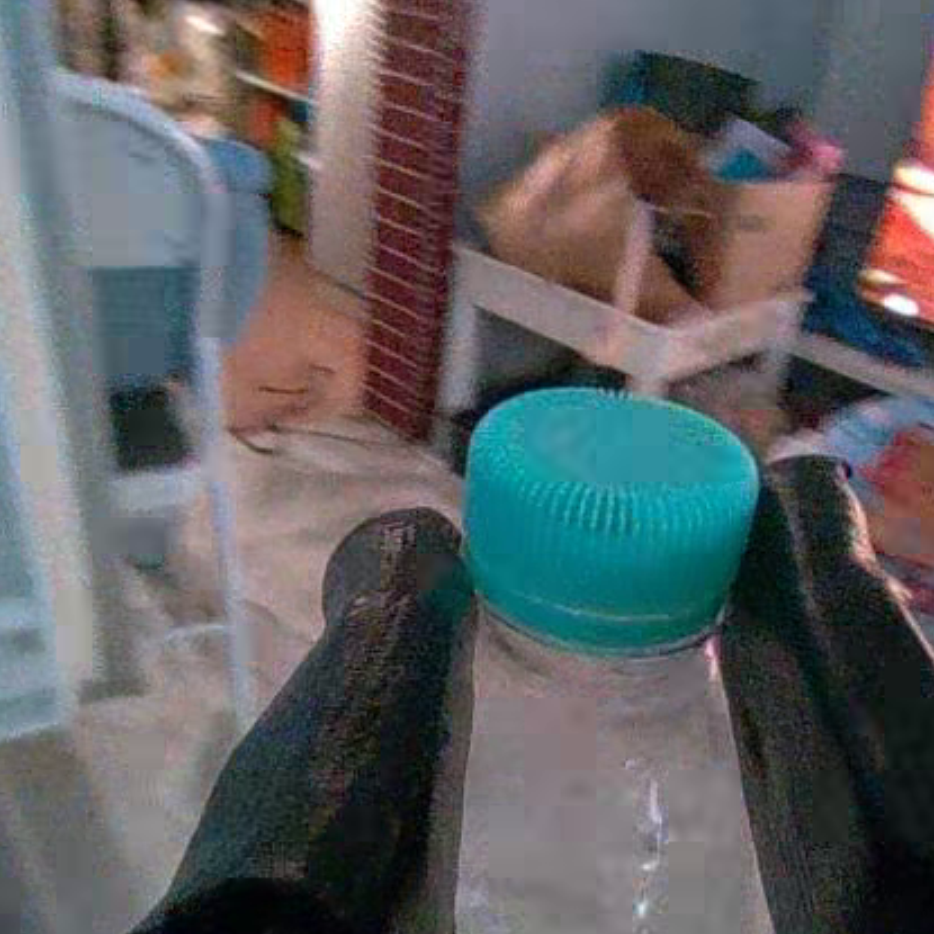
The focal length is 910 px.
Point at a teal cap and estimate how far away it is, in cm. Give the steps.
Location: (606, 500)
Opposite edges: (467, 497), (744, 547)
Apparent span = sqrt((744 - 467)^2 + (547 - 497)^2) = 281 px
Real span ≈ 2.7 cm
Depth = focal length * real span / apparent span = 910 * 2.7 / 281 = 8.7 cm
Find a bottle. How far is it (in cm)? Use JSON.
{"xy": [611, 921], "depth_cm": 10.9}
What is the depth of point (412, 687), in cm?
6.9
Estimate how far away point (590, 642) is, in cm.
8.7
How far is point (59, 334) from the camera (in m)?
0.60
